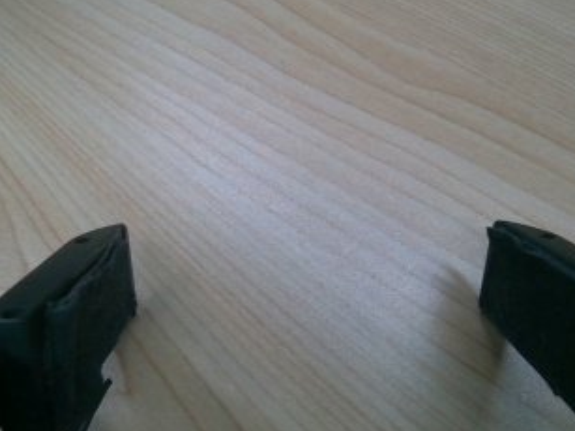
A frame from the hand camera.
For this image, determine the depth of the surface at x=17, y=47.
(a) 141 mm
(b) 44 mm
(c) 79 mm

a

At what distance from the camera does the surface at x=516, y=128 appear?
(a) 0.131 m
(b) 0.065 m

a

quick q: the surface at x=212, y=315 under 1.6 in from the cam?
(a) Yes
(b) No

b

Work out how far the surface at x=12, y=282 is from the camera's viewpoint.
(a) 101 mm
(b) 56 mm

a

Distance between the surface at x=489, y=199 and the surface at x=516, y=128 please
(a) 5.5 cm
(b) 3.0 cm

b

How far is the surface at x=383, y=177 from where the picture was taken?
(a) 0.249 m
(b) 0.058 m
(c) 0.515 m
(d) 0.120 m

d

